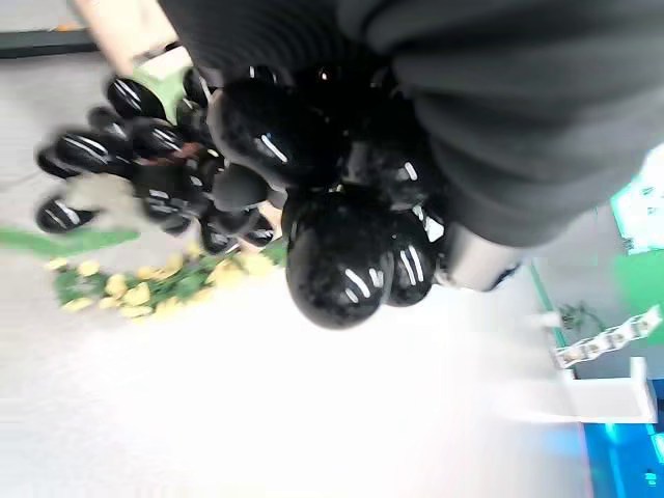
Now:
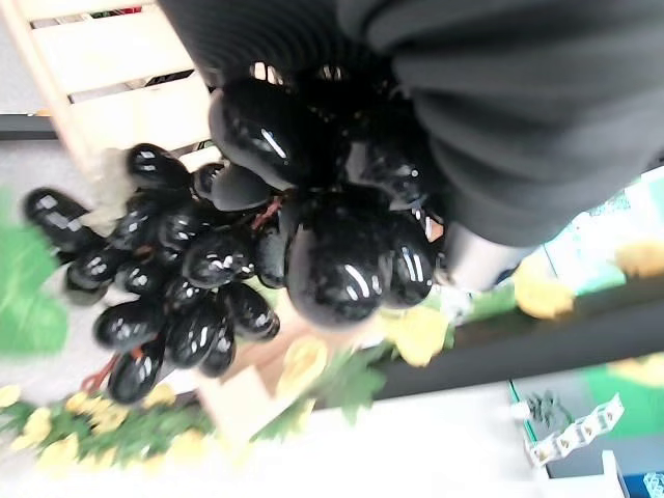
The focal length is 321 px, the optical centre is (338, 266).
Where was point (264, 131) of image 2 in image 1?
moved
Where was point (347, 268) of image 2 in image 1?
moved
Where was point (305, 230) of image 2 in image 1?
on the gripper
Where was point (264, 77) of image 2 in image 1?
moved
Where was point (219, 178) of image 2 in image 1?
on the gripper
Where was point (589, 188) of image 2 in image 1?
on the gripper
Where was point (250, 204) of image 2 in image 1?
on the gripper
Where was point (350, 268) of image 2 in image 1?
moved
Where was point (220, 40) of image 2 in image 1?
on the gripper
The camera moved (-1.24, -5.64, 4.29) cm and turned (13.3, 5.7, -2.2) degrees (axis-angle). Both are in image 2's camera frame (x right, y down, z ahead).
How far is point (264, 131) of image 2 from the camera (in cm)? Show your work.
Same point in image 1: it moved, so can't triangulate
Depth ≈ 7.6 cm
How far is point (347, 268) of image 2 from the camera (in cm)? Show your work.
Same point in image 1: it moved, so can't triangulate
Depth ≈ 7.2 cm
